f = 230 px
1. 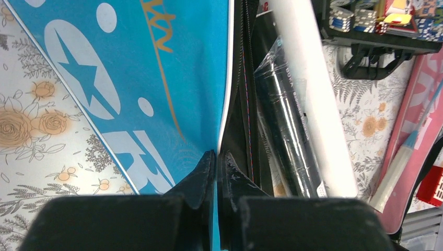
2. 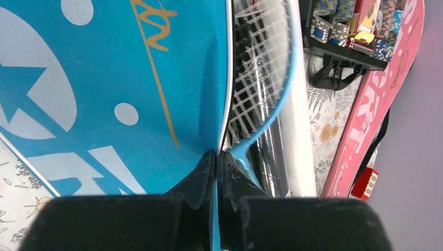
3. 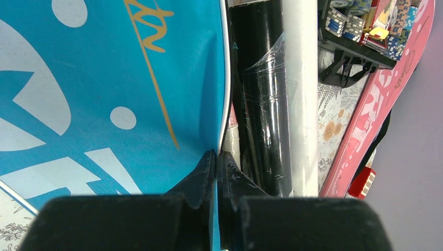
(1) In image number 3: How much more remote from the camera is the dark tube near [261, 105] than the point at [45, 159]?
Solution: 9.3 centimetres
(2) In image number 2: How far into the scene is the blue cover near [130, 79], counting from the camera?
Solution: 18.4 centimetres
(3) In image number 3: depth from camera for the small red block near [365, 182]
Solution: 67.9 centimetres
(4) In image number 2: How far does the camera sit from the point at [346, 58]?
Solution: 40.8 centimetres
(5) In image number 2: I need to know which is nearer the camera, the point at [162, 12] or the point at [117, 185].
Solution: the point at [162, 12]
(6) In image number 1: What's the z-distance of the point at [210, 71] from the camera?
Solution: 14.1 centimetres
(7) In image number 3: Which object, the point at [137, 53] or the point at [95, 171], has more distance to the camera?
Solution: the point at [95, 171]
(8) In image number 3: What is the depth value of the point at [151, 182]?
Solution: 20.8 centimetres
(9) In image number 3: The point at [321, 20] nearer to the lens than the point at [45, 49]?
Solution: no
